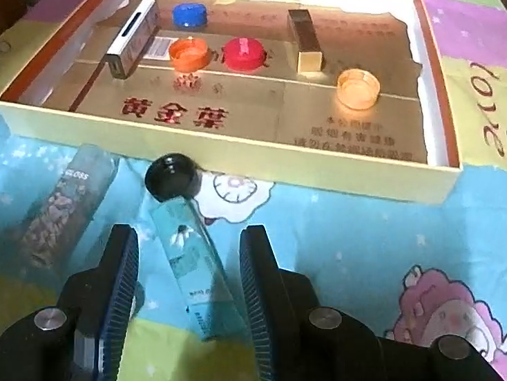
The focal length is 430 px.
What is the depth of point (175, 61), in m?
0.321
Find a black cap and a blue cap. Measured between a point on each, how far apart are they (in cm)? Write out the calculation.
Black cap: pixel (174, 175), depth ≈ 23.9 cm
Blue cap: pixel (190, 13), depth ≈ 36.5 cm
Gap in the image plane ≈ 12.7 cm
Depth gap = 36.5 - 23.9 = 12.6 cm
Distance = √(gap in the image plane² + depth gap²) = √(12.7² + 12.6²) = 17.9 cm
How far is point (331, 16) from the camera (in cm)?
37.0
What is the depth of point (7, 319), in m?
0.195
